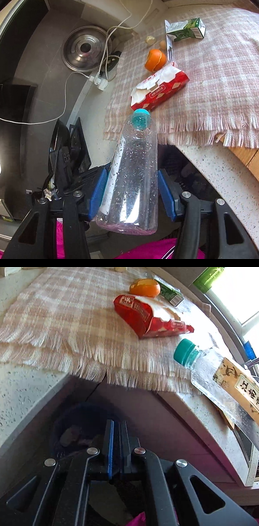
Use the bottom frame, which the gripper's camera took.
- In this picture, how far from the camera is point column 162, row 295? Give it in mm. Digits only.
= 313
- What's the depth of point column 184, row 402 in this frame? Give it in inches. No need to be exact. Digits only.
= 9
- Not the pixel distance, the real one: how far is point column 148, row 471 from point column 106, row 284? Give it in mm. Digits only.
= 324
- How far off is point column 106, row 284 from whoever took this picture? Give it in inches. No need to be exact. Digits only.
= 8
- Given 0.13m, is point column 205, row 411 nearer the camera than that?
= No.
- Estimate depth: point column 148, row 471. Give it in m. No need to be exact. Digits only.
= 0.06
